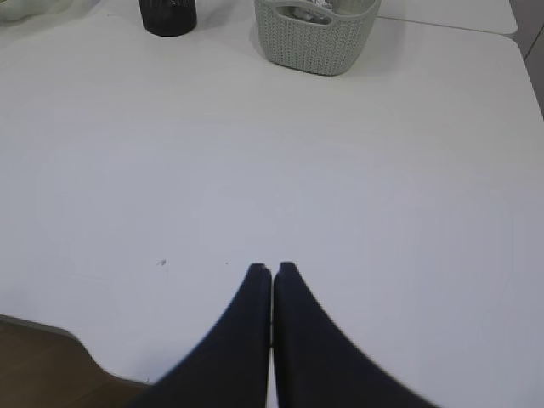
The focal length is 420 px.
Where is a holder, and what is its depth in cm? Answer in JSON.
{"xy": [168, 14], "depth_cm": 58.3}
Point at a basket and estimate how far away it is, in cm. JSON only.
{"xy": [317, 38], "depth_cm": 51.1}
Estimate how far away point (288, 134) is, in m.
0.48
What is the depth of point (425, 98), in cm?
53.8
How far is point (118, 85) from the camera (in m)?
0.52
